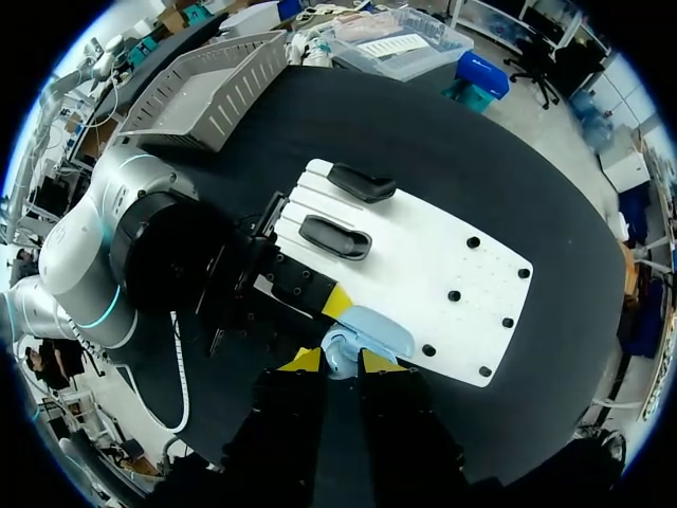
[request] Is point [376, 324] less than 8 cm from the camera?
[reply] nope
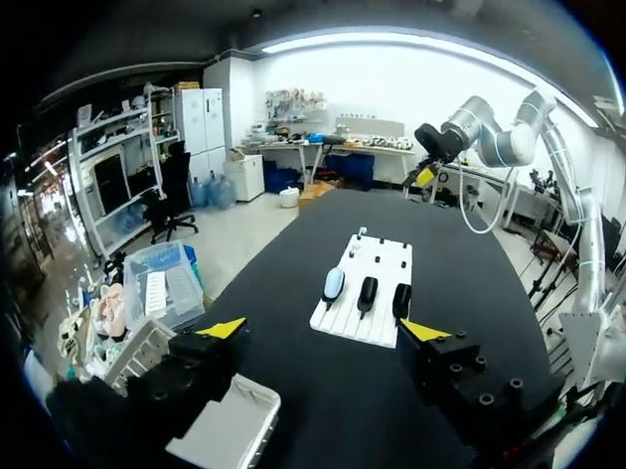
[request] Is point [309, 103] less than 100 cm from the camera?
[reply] nope
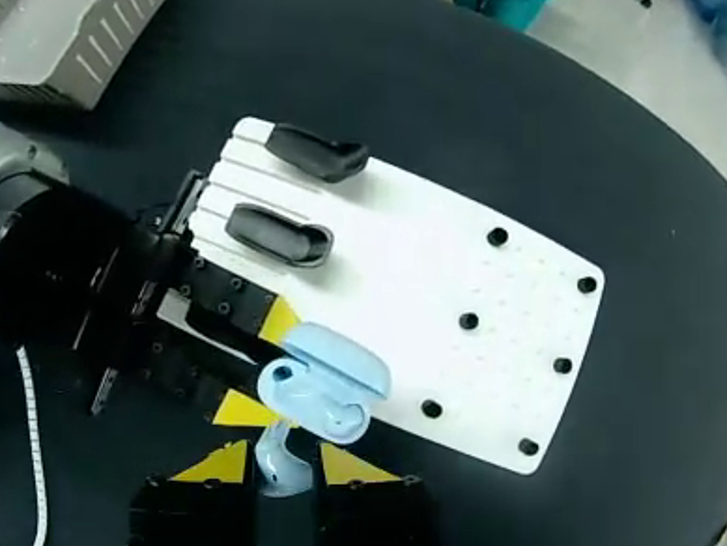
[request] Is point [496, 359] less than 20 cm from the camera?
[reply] nope
